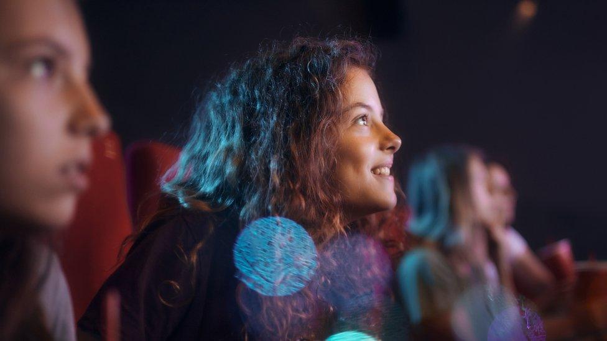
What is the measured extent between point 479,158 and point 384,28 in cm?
51

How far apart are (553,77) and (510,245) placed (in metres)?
0.70

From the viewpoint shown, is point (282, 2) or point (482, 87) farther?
point (482, 87)

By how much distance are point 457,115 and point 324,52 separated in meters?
1.23

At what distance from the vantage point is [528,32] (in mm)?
1841

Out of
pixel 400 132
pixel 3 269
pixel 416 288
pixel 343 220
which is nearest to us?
pixel 3 269

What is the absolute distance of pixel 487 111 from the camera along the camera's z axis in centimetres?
190

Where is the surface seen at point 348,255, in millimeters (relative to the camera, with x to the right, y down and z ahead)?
(78, 148, 866)

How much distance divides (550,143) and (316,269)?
1.53 m

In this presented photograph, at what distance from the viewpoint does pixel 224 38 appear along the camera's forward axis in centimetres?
118

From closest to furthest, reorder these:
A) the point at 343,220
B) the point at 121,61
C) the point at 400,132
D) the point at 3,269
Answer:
1. the point at 3,269
2. the point at 343,220
3. the point at 121,61
4. the point at 400,132

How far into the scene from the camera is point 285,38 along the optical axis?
95 centimetres

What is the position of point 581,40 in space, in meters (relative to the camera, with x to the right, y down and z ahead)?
(1.05, -0.49, 1.88)

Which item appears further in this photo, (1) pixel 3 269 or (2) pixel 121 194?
(2) pixel 121 194

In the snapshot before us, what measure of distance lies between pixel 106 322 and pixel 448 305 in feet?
2.93

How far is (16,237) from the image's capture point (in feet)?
1.13

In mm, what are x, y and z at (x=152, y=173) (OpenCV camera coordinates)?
(-272, 6, 901)

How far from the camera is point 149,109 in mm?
1116

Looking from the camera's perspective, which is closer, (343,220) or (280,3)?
(343,220)

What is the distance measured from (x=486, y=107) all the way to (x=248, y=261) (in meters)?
1.49

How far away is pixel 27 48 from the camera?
0.33 meters

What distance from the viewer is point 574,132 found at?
1921mm

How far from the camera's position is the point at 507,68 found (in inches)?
74.2
